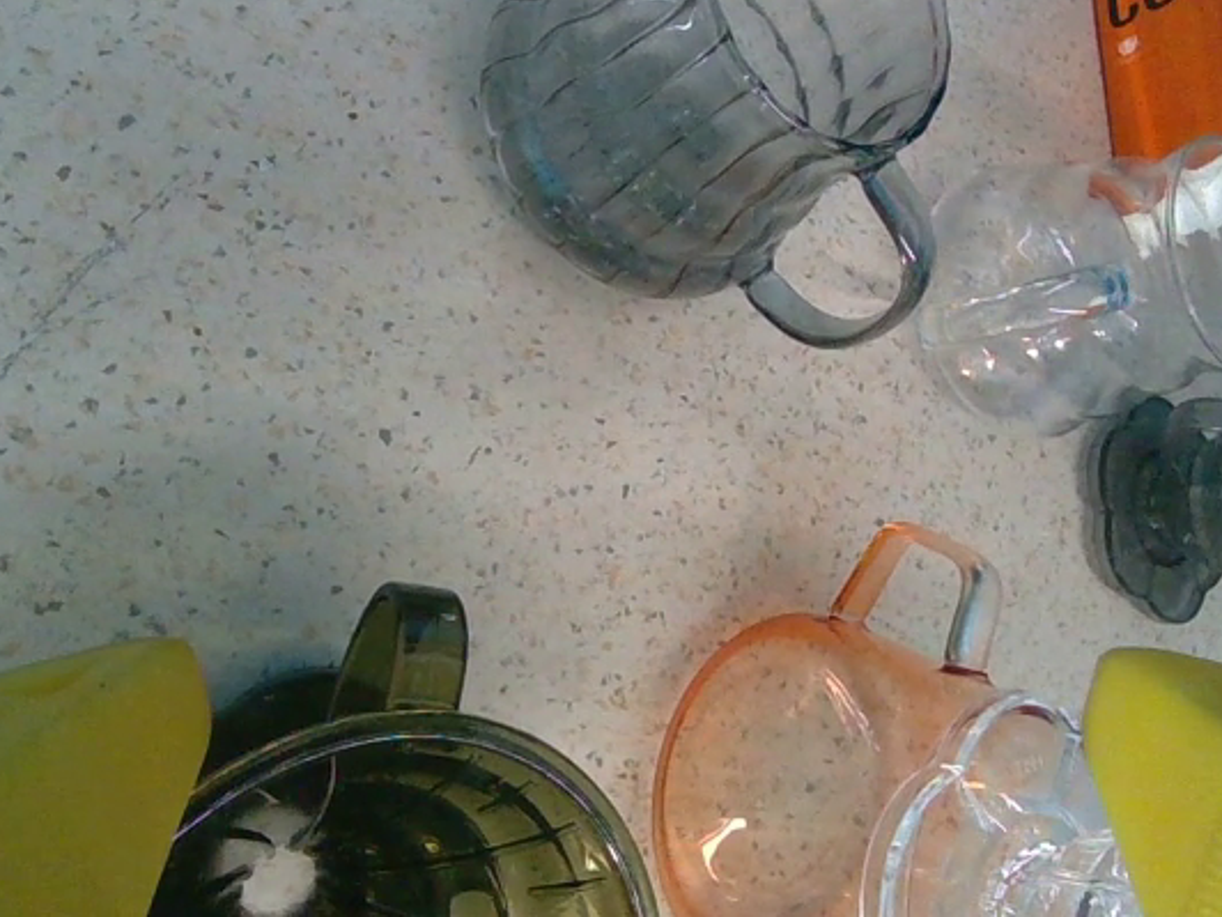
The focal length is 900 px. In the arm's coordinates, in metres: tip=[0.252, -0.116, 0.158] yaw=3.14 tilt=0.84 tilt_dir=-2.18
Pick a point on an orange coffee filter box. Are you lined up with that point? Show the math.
Orange coffee filter box: at (1197, 31)
Going straight down, the gripper lands at: (405, 624)
Error right in the image: about 0.344 m
Error up in the image: about 0.234 m
Image right, in the arm's axes = (cos(yaw), sin(yaw)) = (cos(3.14), sin(3.14)) = (-1.000, 0.002)
Image up, in the arm's axes = (-sin(yaw), cos(yaw)) = (-0.002, -1.000)
Move = error right * image right + error up * image up = 0.344 * (-1.000, 0.002) + 0.234 * (-0.002, -1.000) = (-0.344, -0.233) m
Goal = tip + move = (0.252, -0.116) + (-0.344, -0.233) = (-0.092, -0.349) m
Length of the move = sqrt((-0.344)^2 + (-0.233)^2) = 0.415 m
Lined up (within 0.02 m)? 0.415 >= 0.02, so no
